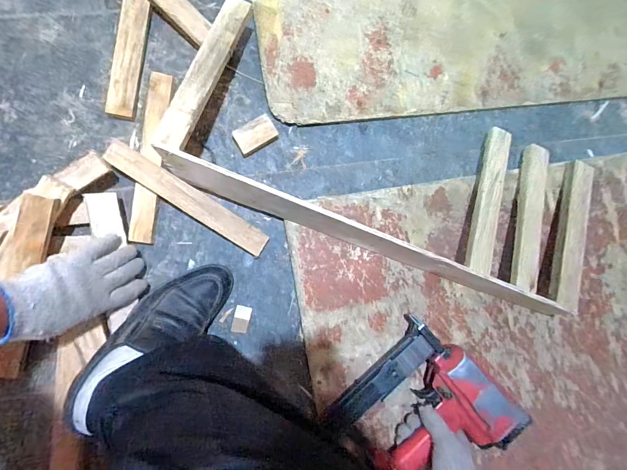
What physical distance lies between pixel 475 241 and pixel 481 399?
0.796 ft

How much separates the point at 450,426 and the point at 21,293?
595 mm

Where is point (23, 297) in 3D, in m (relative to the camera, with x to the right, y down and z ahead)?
(-0.323, 0.070, 0.376)

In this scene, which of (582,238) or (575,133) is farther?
(575,133)

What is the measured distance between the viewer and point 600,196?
68.2 centimetres

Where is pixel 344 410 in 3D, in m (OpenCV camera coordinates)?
(0.049, 0.282, 0.543)

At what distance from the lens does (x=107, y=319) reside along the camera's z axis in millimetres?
509

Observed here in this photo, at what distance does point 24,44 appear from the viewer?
54.8 cm

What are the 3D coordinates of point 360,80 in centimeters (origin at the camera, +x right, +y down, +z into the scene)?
(8.4, -27.5, 60.3)

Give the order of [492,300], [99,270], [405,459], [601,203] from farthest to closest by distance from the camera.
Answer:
[601,203]
[492,300]
[405,459]
[99,270]

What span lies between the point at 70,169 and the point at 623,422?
3.390ft

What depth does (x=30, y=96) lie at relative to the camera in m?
0.545

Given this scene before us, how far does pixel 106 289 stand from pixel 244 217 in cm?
22.7

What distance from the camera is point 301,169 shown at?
0.594 m

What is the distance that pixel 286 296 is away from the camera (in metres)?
0.578

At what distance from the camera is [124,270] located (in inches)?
19.52

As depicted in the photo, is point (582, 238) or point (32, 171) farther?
point (582, 238)

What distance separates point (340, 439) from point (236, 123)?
0.544 m

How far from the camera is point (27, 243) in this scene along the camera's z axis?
1.535 ft

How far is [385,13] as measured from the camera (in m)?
0.618

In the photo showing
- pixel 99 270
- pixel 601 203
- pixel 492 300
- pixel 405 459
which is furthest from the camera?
pixel 601 203

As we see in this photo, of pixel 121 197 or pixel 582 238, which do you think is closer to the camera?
pixel 121 197

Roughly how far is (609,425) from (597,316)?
19.4 cm
